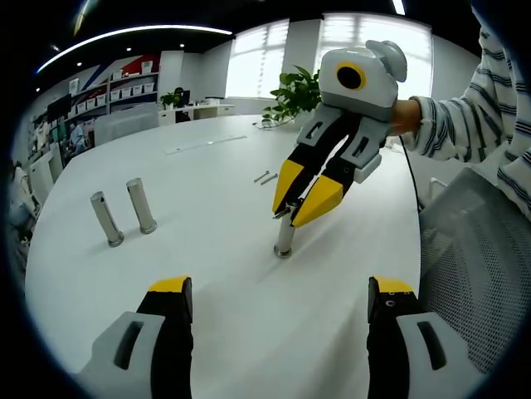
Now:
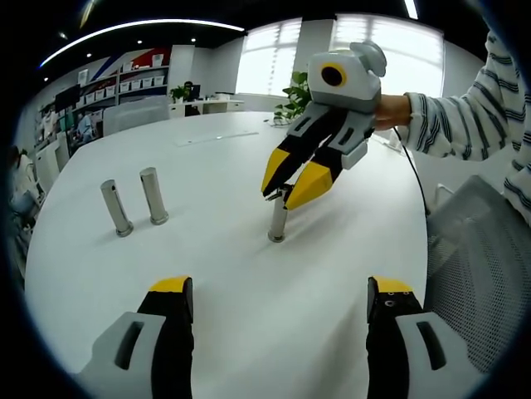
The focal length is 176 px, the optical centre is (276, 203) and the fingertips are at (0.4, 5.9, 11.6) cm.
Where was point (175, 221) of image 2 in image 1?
[164, 229]
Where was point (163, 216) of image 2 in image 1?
[151, 225]
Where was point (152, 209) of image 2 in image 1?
[140, 218]
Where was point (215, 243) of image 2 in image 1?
[206, 249]
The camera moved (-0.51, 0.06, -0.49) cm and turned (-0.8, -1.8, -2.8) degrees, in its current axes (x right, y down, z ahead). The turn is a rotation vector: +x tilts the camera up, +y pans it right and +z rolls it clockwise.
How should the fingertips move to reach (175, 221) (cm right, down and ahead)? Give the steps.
In image 1: (164, 229)
Lens distortion: too large to triangulate
Estimated depth: about 18.5 cm
Right of the camera: about -12.1 cm
Down from the camera: about 2.2 cm
Offset = (right, down, depth) - fingertips = (-12.1, 2.2, 18.5) - (0.4, 5.9, 11.6) = (-12.5, -3.7, 6.9) cm
Between the fingers? no
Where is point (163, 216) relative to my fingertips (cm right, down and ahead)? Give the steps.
In image 1: (151, 225)
Lens distortion: too large to triangulate
Estimated depth: about 17.9 cm
Right of the camera: about -13.6 cm
Down from the camera: about 1.5 cm
Offset = (right, down, depth) - fingertips = (-13.6, 1.5, 17.9) - (0.4, 5.9, 11.6) = (-14.0, -4.4, 6.3) cm
Between the fingers? no
